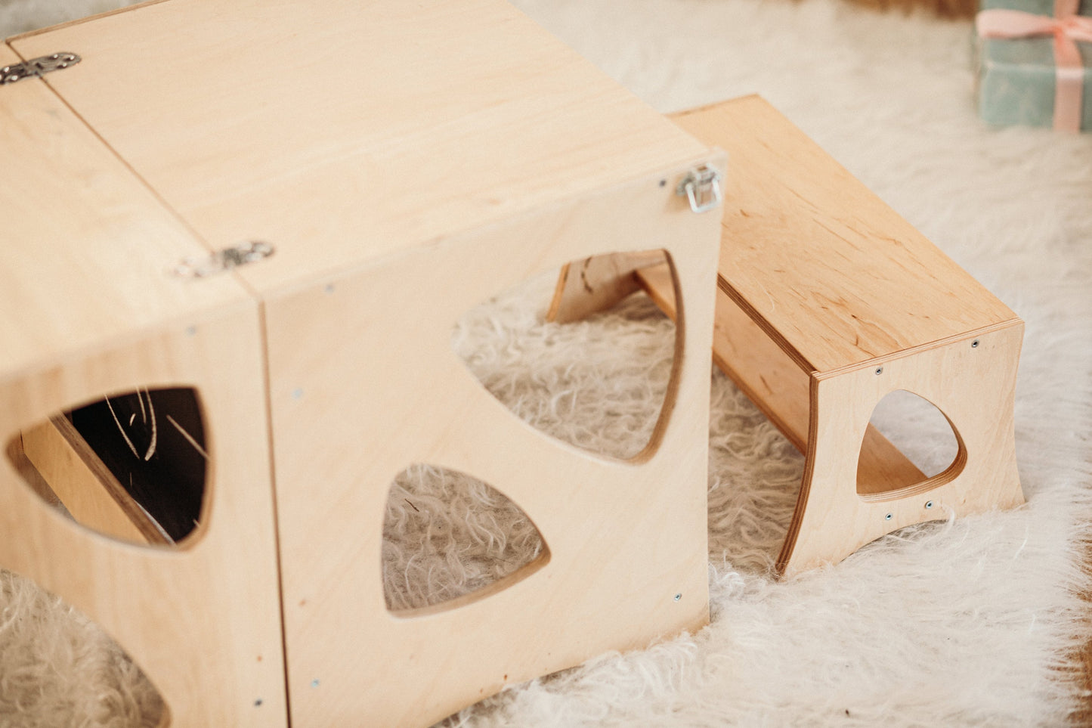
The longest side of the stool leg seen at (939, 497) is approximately 0.26 m.
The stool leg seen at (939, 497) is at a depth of 1.34 m.
